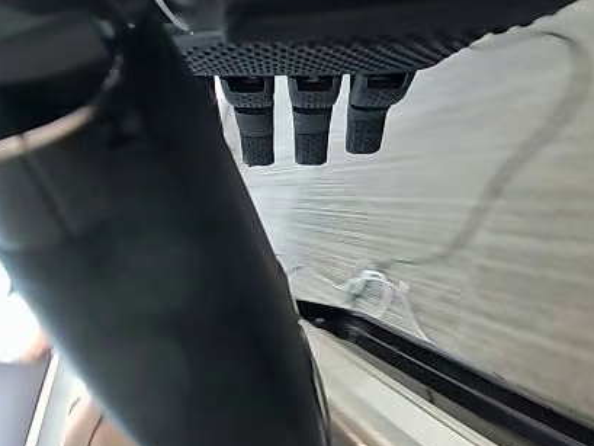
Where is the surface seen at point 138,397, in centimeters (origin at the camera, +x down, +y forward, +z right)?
(2.4, 6.1, -2.2)

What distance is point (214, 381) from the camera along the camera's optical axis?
0.064 metres

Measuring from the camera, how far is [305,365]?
0.079 m

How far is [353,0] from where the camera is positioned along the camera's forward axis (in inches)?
2.14

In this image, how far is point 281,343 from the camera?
70 millimetres

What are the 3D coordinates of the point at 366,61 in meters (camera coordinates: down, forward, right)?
(-0.029, 0.077, 0.012)

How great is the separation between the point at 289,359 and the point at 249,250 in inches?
0.82

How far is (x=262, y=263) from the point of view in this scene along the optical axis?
0.067 m

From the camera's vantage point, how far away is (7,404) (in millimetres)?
949

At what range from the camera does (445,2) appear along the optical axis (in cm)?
5.6

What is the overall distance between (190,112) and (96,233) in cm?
1.8

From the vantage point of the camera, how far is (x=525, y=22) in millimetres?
67

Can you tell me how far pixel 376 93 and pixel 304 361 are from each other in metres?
0.073

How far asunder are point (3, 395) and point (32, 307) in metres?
1.141
